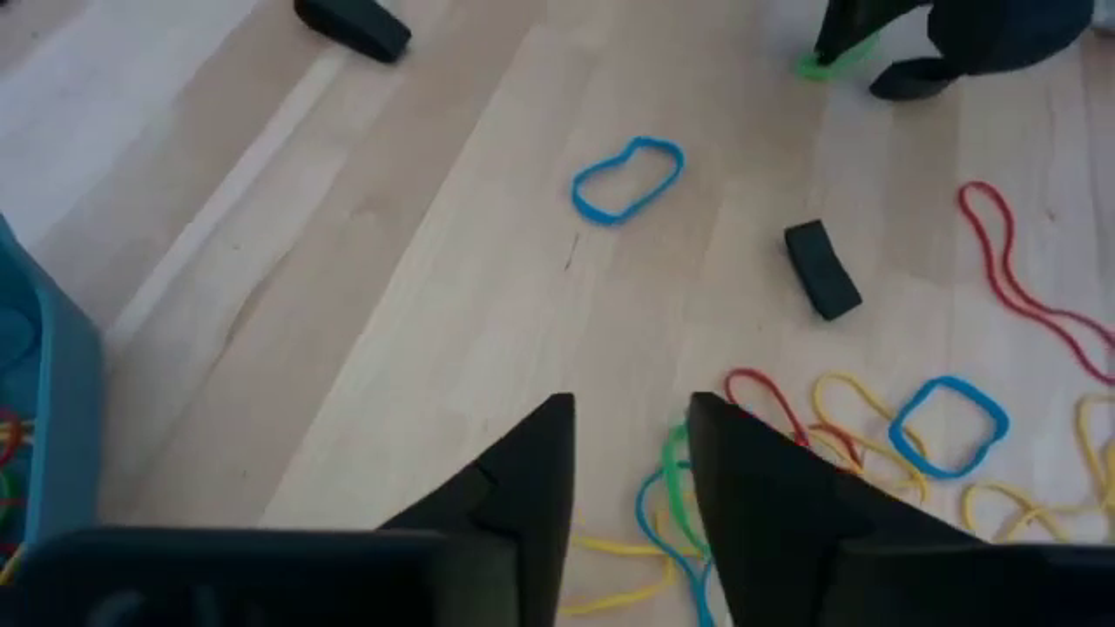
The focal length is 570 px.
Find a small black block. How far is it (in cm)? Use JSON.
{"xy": [826, 281], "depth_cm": 28.4}
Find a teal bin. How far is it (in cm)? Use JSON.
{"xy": [53, 364], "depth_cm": 17.8}
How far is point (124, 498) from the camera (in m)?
0.210
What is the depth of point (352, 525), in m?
0.220
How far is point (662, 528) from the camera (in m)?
0.239
